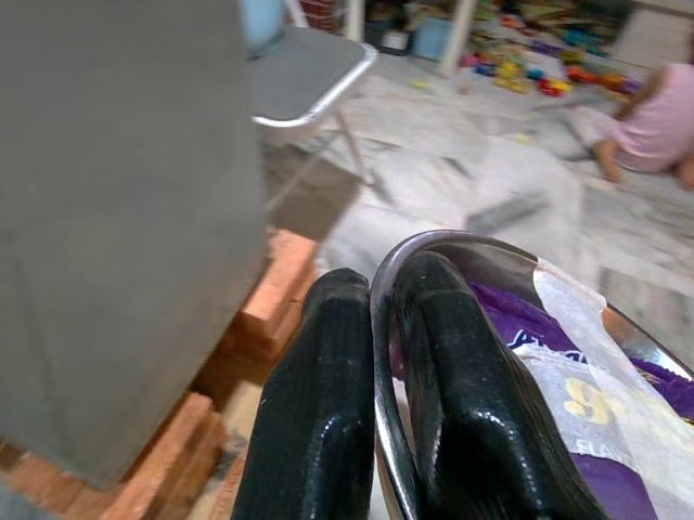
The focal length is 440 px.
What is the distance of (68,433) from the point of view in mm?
435

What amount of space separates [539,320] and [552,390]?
0.104 ft

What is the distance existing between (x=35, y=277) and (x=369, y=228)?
872mm

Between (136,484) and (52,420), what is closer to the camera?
(52,420)

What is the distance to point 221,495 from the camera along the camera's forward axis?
0.738 meters

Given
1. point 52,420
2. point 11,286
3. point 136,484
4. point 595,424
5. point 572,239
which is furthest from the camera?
point 572,239

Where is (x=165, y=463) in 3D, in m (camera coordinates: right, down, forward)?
(-0.257, 0.288, 0.593)

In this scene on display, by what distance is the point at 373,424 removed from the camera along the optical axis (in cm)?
6.0

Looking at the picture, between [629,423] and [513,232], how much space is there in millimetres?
1146

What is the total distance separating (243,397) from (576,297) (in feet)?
2.573

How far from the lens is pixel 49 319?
0.364 m

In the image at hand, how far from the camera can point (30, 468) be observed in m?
0.575

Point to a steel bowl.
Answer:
(510, 272)

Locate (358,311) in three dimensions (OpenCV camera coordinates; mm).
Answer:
(1, 10, 73)

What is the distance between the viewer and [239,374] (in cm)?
87.1

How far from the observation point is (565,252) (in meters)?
1.175

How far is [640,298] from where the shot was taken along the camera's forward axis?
1102 millimetres

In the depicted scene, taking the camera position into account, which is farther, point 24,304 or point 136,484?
point 136,484

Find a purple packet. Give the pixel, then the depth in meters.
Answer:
(564,379), 0.129 meters
